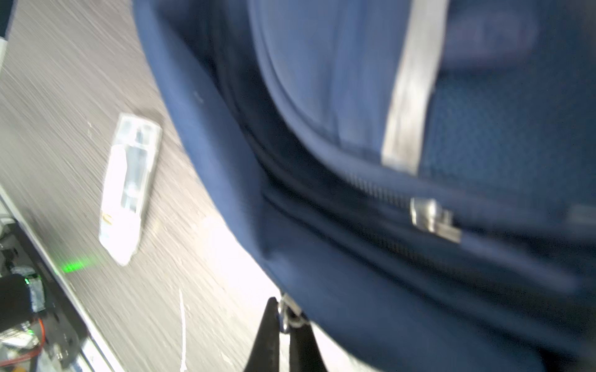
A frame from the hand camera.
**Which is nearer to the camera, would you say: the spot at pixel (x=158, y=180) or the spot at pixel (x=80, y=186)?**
spot at pixel (x=158, y=180)

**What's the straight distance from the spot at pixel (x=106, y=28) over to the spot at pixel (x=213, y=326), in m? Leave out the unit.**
0.311

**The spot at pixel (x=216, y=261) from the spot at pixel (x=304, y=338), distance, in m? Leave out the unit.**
0.139

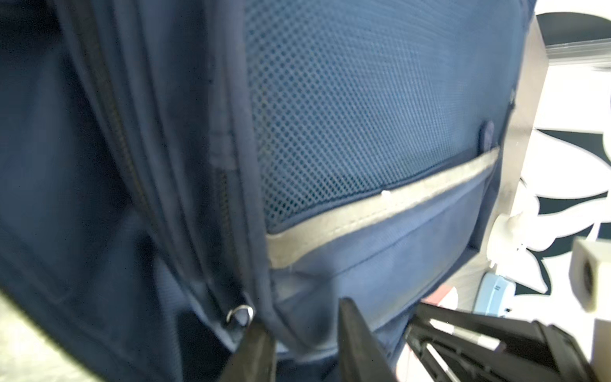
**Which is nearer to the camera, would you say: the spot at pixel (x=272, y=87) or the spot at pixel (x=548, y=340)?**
spot at pixel (x=272, y=87)

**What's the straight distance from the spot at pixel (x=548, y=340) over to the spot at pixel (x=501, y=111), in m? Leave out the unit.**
0.138

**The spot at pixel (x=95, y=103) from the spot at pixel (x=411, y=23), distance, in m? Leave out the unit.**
0.099

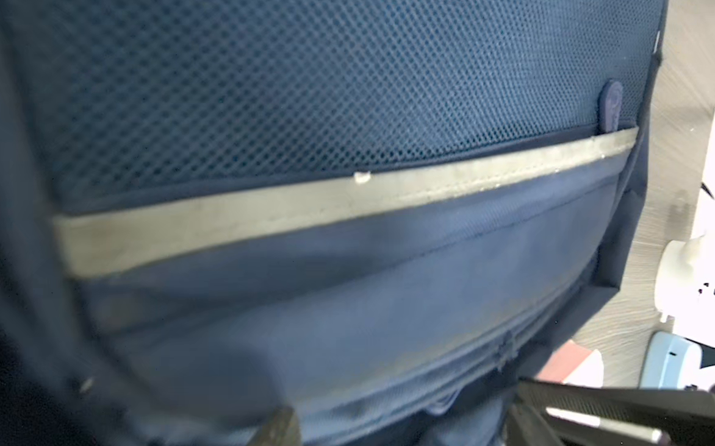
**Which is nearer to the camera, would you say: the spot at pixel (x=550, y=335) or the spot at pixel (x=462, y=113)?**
spot at pixel (x=462, y=113)

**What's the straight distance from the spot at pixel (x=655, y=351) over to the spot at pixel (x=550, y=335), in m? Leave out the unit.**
0.394

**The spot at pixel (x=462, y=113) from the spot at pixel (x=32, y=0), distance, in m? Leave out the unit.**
0.086

